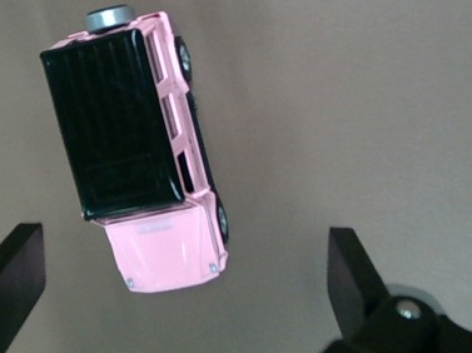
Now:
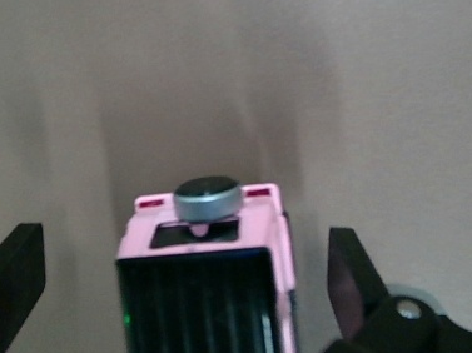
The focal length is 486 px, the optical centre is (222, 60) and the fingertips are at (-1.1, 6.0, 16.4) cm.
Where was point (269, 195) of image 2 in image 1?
[158, 18]
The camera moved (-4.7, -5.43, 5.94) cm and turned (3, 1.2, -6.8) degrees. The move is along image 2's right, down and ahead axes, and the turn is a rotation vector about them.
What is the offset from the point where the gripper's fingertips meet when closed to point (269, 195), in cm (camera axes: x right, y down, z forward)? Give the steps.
In image 1: (158, 18)
Lens distortion: small
Without the rotation = (158, 18) rotated by (-3, -1.2, 6.8) degrees = (152, 36)
Disparity in y = 36 - 195 = -159 px
Pixels from centre = 36 - 60 = -24 px
Depth = (focal length * move down - pixels from centre * move ahead) / disparity = (486 * (-5.43) - (-24) * 5.94) / (-159) = (-2638.98 - (-142.56)) / (-159) = -2496.42 / (-159) = 15.7 cm
Right of the camera = (x - centre x) * depth / focal length = (269 - 222) * 15.7 / 486 = 1.5 cm
Down from the camera = (y - centre y) * depth / focal length = (195 - 60) * 15.7 / 486 = 4.4 cm
From the fingertips = (right, down, depth) - fingertips = (1.5, 4.4, 15.7) - (-1.1, 6.0, 16.4) = (2.6, -1.6, -0.7) cm
Is that point where the fingertips would close? maybe
